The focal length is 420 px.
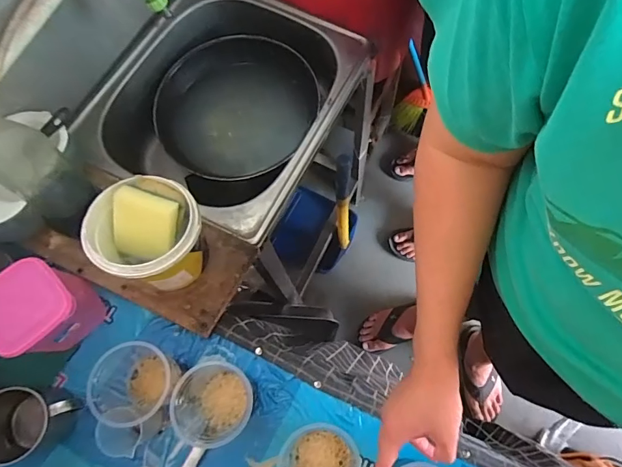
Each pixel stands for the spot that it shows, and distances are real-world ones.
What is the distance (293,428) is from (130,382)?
22.0 cm

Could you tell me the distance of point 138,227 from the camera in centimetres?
58.0

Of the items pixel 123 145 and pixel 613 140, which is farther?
pixel 123 145

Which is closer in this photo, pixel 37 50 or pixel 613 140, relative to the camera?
pixel 613 140

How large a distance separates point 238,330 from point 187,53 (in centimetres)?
57.9

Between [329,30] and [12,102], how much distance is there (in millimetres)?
539

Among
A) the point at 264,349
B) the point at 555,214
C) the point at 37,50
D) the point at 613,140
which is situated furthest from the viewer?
the point at 37,50

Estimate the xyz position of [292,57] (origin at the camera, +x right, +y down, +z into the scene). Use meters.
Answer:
(-0.033, -0.370, 0.884)

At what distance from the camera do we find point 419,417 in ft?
1.39

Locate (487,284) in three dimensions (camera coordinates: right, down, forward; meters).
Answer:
(0.217, 0.062, 0.487)

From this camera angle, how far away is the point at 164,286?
2.047 feet

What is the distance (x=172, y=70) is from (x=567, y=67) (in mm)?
830

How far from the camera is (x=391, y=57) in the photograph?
1044 mm

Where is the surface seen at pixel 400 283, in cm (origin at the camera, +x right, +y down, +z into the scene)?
(30.8, 16.8, 138.9)

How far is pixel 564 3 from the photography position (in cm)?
17.1

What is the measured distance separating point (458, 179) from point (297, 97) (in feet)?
2.00

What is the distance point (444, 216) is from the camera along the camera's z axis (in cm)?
35.4

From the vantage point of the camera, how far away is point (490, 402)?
120.2 centimetres

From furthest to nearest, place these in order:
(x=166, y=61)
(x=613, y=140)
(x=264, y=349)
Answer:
(x=166, y=61) > (x=264, y=349) > (x=613, y=140)

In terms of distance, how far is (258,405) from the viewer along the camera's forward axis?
594 mm

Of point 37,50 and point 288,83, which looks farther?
point 288,83

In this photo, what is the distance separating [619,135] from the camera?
183 millimetres

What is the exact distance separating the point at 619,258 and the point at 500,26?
150 millimetres
